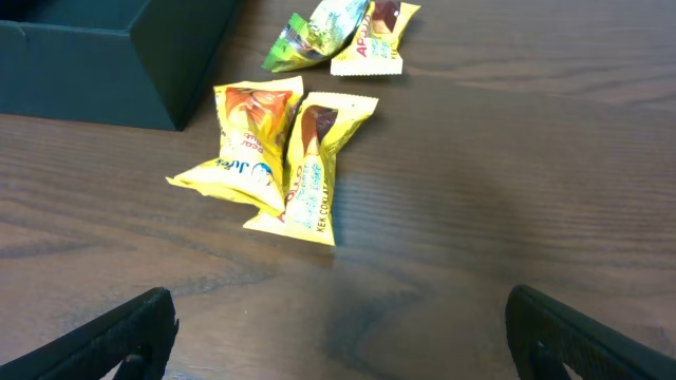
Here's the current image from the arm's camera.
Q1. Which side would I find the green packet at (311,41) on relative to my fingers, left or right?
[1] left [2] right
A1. [1]

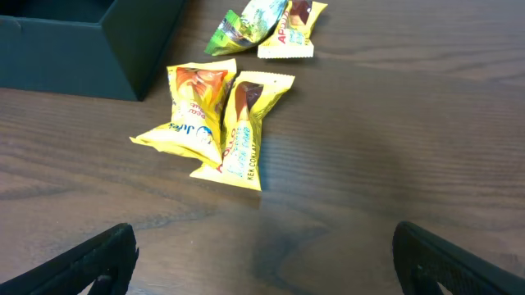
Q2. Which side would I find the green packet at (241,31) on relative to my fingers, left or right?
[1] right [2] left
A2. [2]

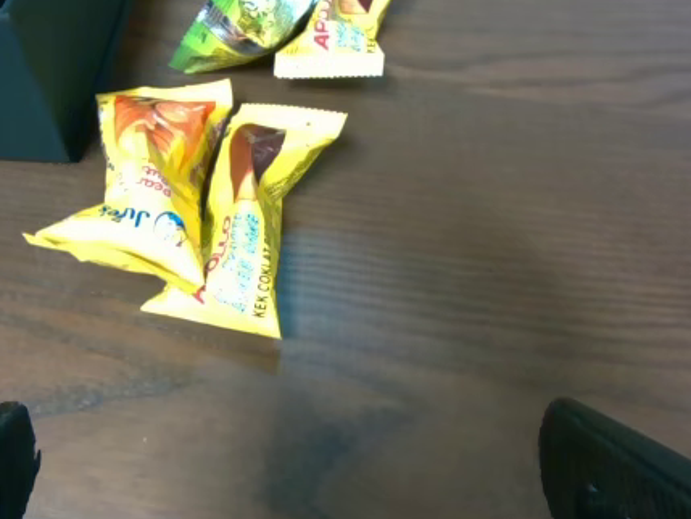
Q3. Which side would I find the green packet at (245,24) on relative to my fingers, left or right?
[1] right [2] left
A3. [2]

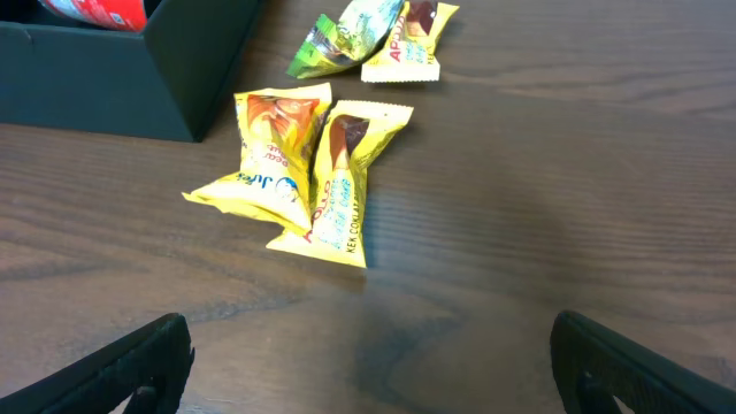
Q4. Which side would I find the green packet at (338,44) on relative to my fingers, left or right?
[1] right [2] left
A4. [2]

